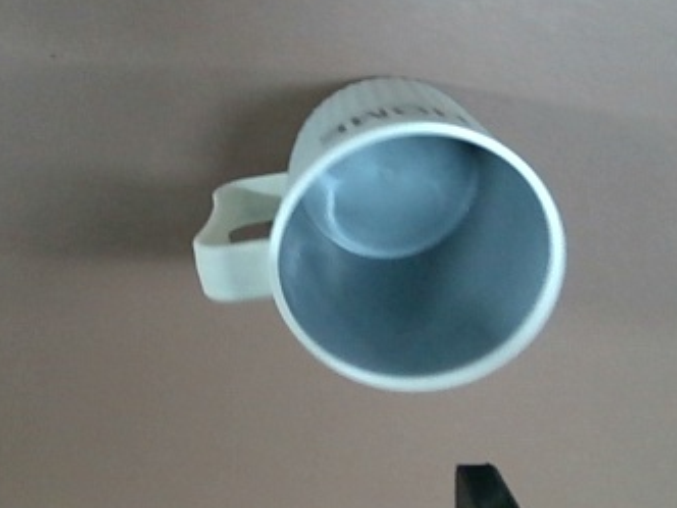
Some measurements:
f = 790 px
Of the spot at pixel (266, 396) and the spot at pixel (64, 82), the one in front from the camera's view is the spot at pixel (64, 82).
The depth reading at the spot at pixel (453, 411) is 359 millimetres.
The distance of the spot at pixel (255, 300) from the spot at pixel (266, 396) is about 47 millimetres.
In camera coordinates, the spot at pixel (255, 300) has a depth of 337 millimetres.
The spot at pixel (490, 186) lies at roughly 289 millimetres from the camera.
